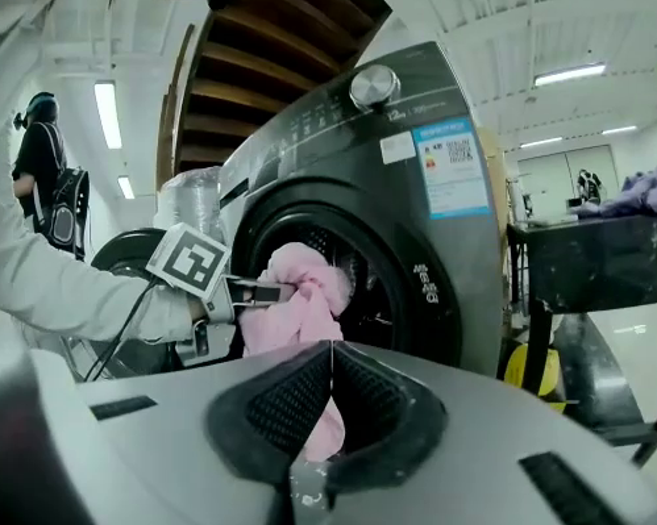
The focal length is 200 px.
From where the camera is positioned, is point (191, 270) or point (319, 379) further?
point (191, 270)

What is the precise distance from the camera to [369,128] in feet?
0.706

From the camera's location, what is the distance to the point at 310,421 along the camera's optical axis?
9.2 centimetres

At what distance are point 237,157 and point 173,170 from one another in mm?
1532

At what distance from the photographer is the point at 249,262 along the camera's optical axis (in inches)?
17.50

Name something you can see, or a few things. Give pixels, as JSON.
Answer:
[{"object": "pink garment", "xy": [300, 298]}, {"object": "dark basket", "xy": [618, 253]}, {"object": "person", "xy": [45, 167]}]

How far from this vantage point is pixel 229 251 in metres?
0.217

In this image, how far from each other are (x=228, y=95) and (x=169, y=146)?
0.768 meters

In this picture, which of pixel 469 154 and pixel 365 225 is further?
pixel 365 225

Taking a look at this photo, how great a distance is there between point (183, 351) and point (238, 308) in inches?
3.75

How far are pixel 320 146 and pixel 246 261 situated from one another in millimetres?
310

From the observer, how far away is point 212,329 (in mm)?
215

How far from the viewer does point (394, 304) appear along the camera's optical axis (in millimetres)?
248

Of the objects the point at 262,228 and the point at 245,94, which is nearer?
the point at 262,228

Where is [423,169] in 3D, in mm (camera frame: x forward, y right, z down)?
(191, 105, -102)

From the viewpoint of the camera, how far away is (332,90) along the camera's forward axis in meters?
0.233

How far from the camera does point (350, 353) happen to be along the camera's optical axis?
0.322 ft

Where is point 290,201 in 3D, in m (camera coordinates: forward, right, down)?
(0.329, -0.066, -0.104)
